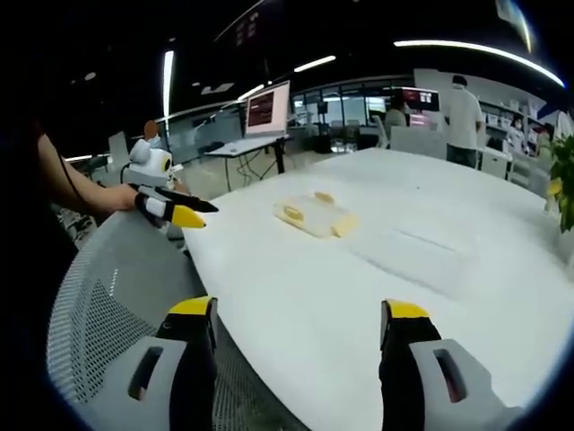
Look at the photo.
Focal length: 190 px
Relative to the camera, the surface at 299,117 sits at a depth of 501.8cm.
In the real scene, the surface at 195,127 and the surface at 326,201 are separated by 576.4cm, point to point.
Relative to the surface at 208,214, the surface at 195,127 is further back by 408.3cm.
